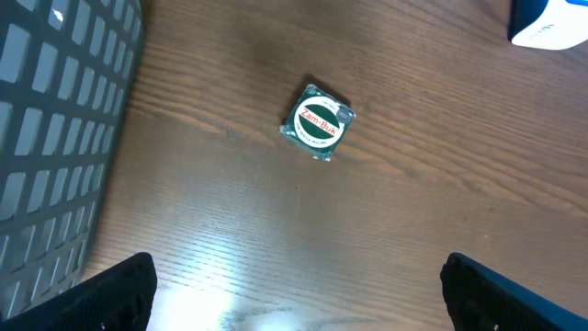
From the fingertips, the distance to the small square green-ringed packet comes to 24.2 centimeters.
